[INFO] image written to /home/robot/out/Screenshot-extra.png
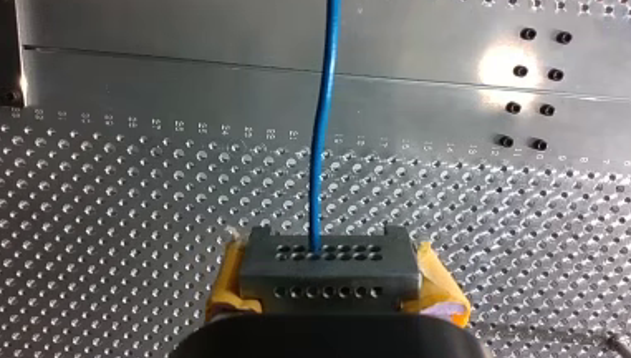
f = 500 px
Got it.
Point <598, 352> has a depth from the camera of 50.3 centimetres.
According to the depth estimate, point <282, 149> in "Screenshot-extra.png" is 44.5 centimetres from the camera.
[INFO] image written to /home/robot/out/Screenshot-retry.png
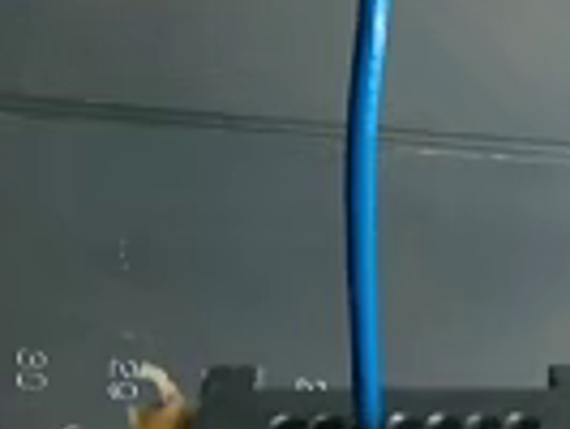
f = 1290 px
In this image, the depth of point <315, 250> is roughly 25.7 centimetres.
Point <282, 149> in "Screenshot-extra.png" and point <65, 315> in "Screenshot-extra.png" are 27.4 centimetres apart.
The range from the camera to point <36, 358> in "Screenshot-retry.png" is 27.4 centimetres.
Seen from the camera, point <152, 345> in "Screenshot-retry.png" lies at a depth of 26.8 centimetres.
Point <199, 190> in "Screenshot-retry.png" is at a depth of 26.0 centimetres.
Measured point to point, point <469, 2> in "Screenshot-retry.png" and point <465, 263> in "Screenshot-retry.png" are 5.0 centimetres apart.
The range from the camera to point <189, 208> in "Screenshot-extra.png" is 46.2 centimetres.
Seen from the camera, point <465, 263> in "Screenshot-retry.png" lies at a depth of 25.1 centimetres.
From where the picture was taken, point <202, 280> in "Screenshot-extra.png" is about 48.1 centimetres away.
